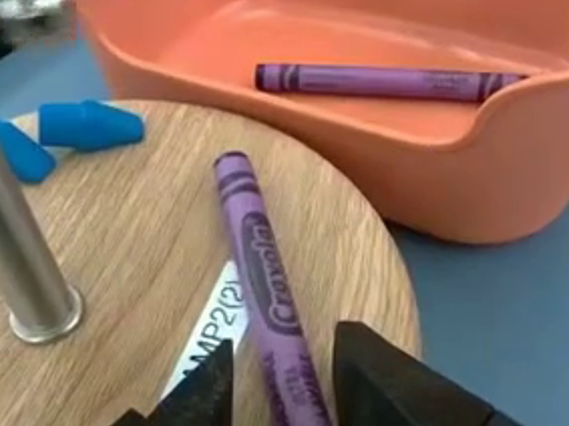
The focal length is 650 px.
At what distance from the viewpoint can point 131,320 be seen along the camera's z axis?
116 millimetres

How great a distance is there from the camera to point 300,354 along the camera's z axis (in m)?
0.107

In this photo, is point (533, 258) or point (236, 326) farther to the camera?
point (533, 258)

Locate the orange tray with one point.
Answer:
(527, 61)

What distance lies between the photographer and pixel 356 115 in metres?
0.205

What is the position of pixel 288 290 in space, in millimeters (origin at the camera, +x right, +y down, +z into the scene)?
(0, 14, 117)

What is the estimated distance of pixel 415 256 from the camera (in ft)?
0.557

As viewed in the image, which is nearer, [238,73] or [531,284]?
[531,284]

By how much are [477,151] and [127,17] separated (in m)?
0.124

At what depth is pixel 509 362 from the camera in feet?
0.484

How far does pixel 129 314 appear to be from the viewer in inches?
4.62

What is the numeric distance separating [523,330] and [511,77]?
0.275ft

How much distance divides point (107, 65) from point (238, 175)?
0.065 m

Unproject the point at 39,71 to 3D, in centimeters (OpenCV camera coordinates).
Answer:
(-9.4, -5.4, 24.2)

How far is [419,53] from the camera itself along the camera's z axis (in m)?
0.223

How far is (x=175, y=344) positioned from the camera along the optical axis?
0.112 metres

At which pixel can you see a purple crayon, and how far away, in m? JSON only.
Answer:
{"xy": [262, 272], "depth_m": 0.117}

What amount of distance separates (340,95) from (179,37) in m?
0.062

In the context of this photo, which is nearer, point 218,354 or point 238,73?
point 218,354
